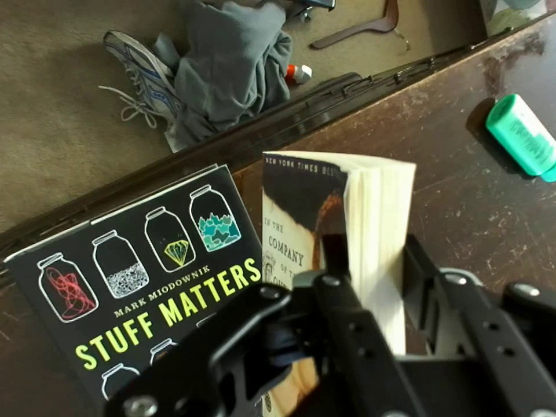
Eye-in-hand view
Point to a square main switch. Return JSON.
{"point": null}

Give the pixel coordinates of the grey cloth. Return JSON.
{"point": [234, 63]}

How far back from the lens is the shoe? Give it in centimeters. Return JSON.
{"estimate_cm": 95.4}

